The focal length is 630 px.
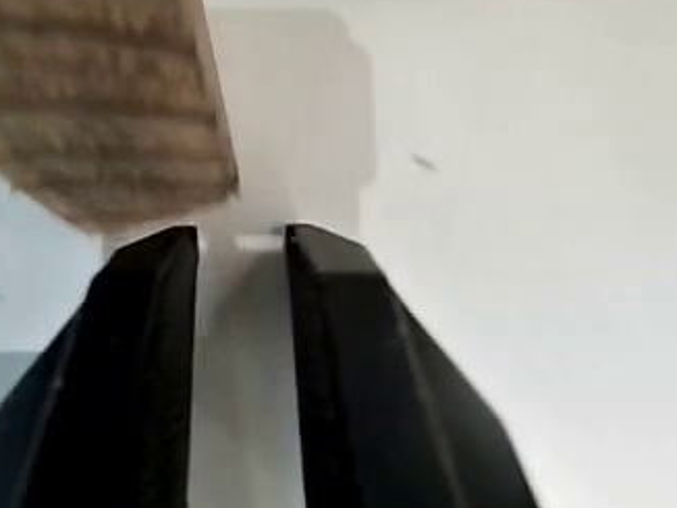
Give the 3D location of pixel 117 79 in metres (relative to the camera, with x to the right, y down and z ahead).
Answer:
(-0.023, -0.018, 0.063)

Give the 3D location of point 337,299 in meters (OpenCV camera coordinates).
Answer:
(0.000, 0.005, 0.074)

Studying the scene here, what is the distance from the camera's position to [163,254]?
0.262ft

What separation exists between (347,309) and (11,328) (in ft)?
0.190

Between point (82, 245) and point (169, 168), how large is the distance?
27 millimetres

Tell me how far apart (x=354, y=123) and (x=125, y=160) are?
0.149 ft

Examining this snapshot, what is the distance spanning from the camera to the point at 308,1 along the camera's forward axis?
11.3cm

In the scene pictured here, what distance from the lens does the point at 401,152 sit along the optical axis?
0.111 m

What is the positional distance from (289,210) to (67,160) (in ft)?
0.132

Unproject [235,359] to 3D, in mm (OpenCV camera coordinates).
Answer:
(-17, 17, 101)

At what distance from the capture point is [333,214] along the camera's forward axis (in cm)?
10.8

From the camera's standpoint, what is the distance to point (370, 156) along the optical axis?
4.34 inches

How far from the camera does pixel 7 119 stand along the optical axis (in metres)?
0.065

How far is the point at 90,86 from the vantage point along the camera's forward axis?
0.064 meters

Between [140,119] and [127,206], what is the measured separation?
2.6cm

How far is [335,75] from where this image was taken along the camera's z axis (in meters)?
0.112

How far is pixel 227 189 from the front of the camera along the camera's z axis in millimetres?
100

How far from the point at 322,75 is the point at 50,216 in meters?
0.053
